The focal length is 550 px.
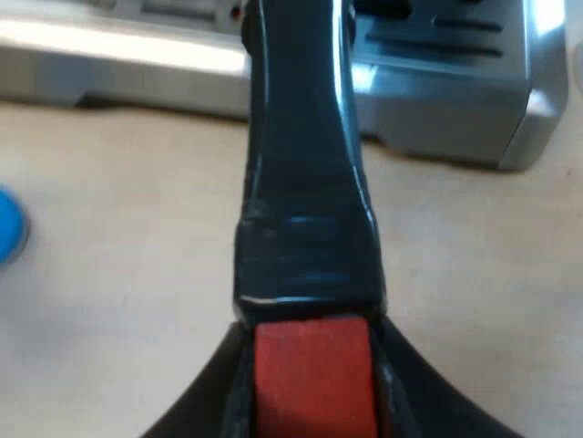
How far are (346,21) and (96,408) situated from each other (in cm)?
21.1

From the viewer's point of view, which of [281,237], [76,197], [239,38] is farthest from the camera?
[76,197]

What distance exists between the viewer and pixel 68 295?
0.276 m

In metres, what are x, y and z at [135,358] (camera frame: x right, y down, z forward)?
(-0.078, 0.061, 0.265)

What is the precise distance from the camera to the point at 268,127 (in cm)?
10.5

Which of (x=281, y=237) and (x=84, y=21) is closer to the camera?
(x=281, y=237)

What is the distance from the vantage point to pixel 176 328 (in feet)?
0.889

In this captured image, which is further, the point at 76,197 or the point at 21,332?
the point at 76,197

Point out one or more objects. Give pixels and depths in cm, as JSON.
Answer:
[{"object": "machine", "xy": [455, 82], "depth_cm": 26.6}, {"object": "table", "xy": [118, 275], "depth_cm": 28.1}, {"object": "blue tamper", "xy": [9, 224], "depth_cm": 27.3}, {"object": "handle", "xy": [305, 182], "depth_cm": 10.0}]

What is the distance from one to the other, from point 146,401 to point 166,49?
0.166 meters

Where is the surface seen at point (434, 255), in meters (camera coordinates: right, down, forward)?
(0.071, 0.014, 0.291)

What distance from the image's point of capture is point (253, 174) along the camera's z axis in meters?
0.101

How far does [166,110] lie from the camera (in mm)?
320

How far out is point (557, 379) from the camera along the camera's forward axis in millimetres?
268

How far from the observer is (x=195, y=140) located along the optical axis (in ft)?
1.030

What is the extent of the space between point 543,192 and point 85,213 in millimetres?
247

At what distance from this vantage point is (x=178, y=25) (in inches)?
10.84

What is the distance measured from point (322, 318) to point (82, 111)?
0.272 metres
